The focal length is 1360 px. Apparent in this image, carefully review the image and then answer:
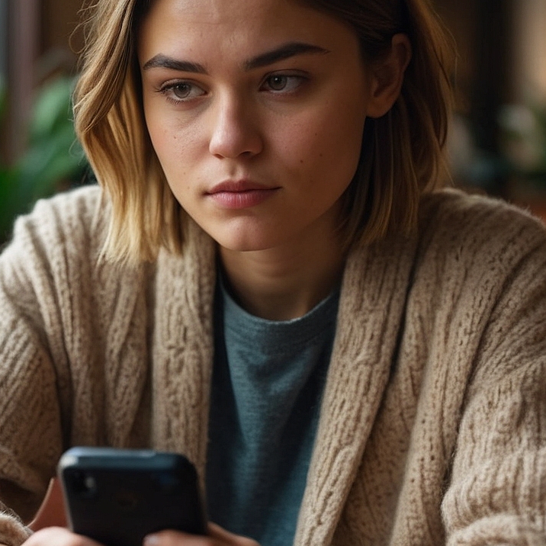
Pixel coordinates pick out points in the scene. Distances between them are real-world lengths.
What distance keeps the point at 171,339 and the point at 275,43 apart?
38cm

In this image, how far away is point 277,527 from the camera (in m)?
1.48

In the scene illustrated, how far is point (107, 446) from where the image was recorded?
1524 millimetres

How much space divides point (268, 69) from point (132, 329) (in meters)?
0.37

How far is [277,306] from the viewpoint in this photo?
1.53m

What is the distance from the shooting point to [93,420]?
58.9 inches

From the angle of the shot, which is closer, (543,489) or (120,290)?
(543,489)

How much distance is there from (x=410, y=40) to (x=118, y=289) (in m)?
0.42

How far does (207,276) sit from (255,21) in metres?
0.34

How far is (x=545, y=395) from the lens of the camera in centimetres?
125

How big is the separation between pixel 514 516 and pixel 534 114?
20.0 feet

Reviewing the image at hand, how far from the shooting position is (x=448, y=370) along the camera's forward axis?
135 cm

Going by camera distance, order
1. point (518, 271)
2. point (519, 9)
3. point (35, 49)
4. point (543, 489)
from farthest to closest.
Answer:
point (519, 9) → point (35, 49) → point (518, 271) → point (543, 489)

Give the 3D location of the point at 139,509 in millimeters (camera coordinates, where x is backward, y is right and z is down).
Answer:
(-958, -94, 166)

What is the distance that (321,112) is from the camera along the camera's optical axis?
1304mm

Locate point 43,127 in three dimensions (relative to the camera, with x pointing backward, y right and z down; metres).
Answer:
(-3.21, -0.54, -0.34)

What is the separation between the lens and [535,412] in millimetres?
1236

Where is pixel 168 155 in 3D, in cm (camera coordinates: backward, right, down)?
(-134, -10, -12)

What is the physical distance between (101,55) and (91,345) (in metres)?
0.32

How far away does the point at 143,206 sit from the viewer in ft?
4.95

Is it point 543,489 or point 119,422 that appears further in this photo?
point 119,422

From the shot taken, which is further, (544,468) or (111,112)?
(111,112)

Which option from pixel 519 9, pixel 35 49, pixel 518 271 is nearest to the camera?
pixel 518 271
